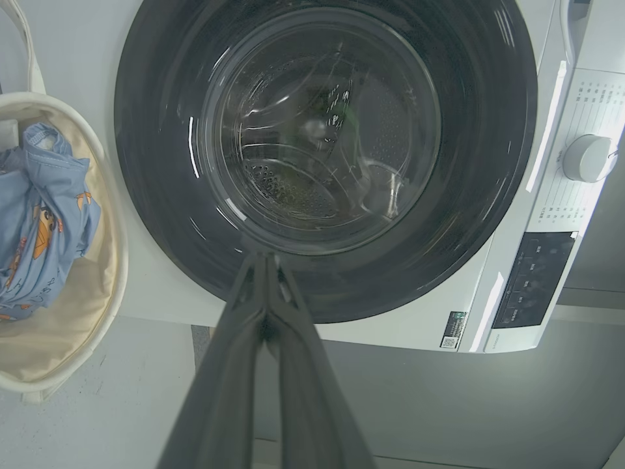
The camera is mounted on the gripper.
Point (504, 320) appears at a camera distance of 21.0 in.
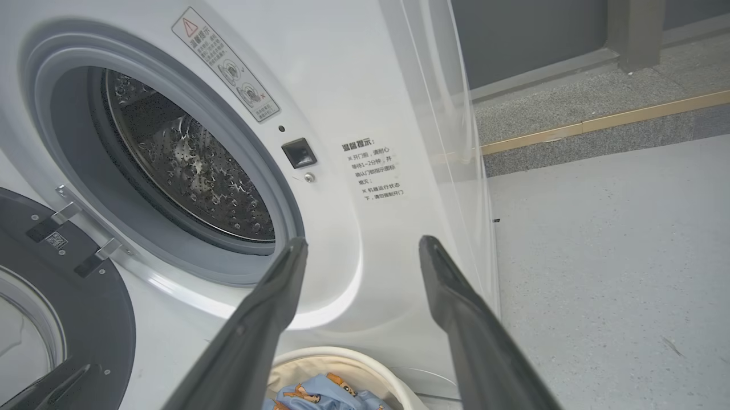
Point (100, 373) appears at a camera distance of 16.4 in.
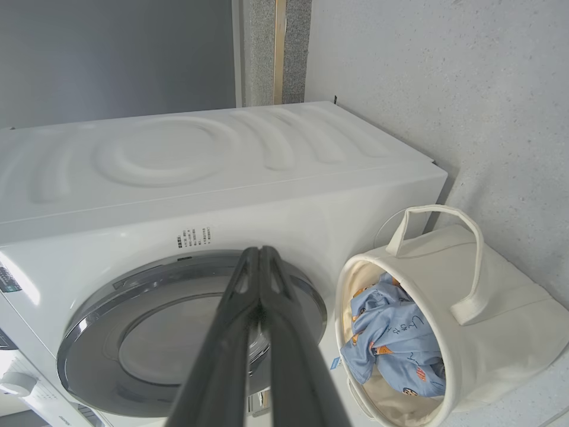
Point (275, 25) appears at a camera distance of 40.0 in.
